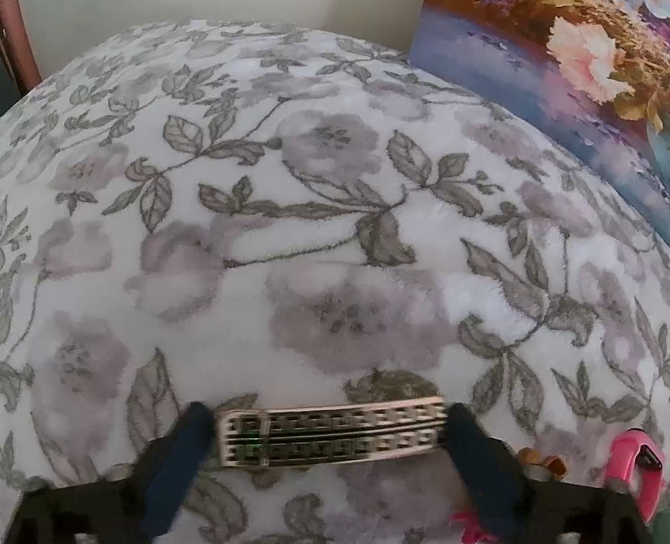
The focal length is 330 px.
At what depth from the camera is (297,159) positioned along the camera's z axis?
0.579ft

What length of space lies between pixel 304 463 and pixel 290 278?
75mm

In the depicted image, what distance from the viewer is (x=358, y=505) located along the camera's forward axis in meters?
0.096

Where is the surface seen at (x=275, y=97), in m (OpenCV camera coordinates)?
(-0.041, -0.130, 0.212)

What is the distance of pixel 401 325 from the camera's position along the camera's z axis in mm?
132

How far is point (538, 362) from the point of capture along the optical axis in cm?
12.9

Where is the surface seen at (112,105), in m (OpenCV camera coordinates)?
(-0.193, -0.159, 0.212)

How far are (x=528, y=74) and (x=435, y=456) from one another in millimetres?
303

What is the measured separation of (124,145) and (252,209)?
124 mm

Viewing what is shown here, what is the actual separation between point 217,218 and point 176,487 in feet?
0.395

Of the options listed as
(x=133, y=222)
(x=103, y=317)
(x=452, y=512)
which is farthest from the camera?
(x=133, y=222)

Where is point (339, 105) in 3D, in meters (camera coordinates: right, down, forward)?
(0.004, -0.120, 0.211)

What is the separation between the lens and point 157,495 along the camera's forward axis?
58 mm

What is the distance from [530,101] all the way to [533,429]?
270 mm

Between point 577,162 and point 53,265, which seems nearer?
point 53,265

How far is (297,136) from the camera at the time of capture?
7.40 inches

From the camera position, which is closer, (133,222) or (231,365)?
(231,365)

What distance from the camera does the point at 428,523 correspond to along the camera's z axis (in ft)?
0.305

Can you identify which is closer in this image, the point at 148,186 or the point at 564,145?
the point at 148,186

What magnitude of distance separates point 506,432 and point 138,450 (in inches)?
6.00

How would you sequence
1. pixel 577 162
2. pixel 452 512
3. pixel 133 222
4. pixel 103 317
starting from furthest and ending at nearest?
pixel 577 162, pixel 133 222, pixel 103 317, pixel 452 512

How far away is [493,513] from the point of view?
2.32 inches

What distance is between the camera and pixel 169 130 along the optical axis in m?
0.189
